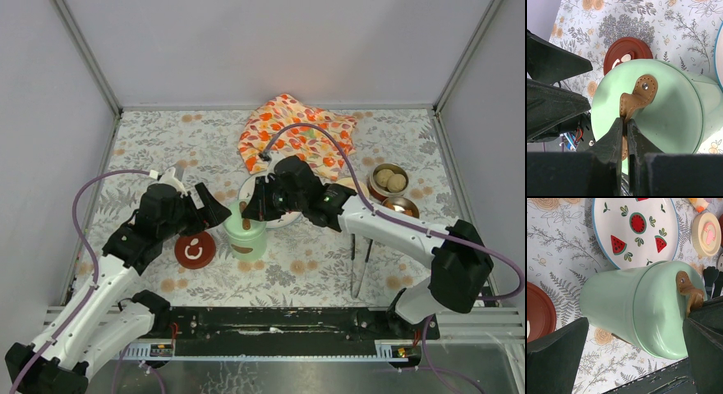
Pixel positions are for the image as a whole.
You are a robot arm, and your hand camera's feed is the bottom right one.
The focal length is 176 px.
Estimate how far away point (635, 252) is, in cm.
34.3
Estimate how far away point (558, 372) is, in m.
0.093
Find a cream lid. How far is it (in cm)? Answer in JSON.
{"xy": [706, 234], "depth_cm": 46.6}
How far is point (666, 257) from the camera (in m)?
0.390
